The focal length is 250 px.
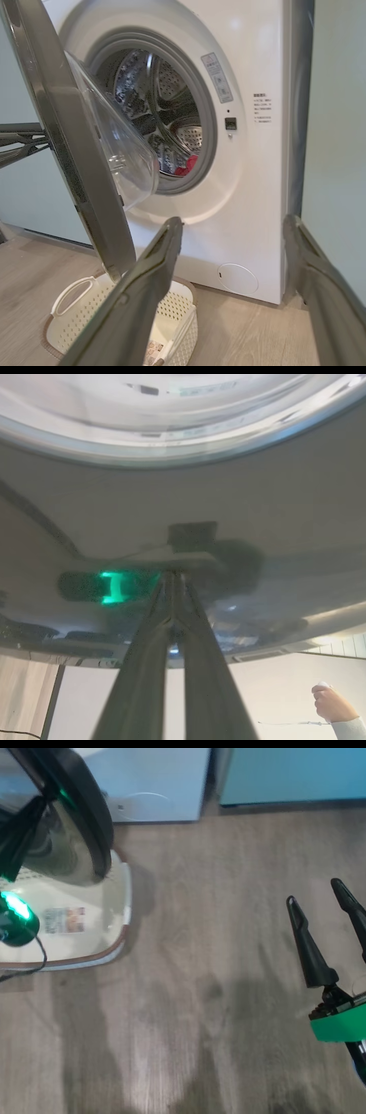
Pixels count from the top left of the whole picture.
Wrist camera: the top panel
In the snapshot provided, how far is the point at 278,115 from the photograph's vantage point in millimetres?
392

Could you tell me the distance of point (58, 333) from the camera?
571 millimetres

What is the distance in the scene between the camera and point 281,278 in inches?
22.16

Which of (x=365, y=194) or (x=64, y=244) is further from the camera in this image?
(x=64, y=244)

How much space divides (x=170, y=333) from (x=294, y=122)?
0.577 meters

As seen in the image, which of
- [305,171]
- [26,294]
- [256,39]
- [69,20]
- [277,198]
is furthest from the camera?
[26,294]

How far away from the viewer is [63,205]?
0.876 metres

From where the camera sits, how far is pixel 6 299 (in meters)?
0.896

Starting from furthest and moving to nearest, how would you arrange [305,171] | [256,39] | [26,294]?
[26,294] → [305,171] → [256,39]

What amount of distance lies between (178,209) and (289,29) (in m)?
0.450

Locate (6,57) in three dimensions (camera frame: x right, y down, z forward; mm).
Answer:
(-423, -302, 656)

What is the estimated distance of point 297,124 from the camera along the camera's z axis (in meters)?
0.398

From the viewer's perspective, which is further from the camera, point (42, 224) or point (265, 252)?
point (42, 224)

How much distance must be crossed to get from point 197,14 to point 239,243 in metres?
0.460

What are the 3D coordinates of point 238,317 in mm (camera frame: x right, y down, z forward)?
(143, 354, 632)

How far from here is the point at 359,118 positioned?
0.337 metres

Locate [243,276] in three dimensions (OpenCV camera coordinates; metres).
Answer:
(0.152, 0.241, 0.617)

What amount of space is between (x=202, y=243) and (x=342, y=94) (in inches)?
17.95

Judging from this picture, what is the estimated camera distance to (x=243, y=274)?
24.14 inches

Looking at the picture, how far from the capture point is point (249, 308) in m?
0.645

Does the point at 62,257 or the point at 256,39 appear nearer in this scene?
the point at 256,39

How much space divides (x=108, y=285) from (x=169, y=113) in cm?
59.8

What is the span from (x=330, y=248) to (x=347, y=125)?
0.846ft
